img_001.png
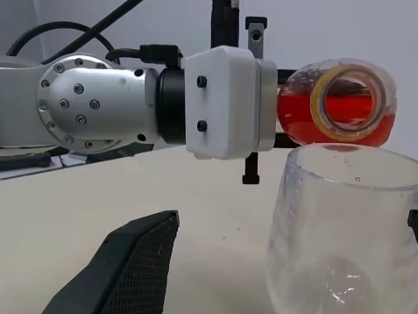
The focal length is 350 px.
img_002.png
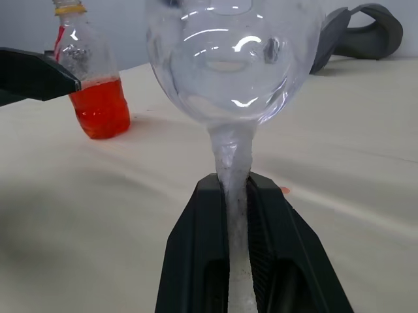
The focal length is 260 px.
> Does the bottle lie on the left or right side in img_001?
Right
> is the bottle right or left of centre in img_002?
Left
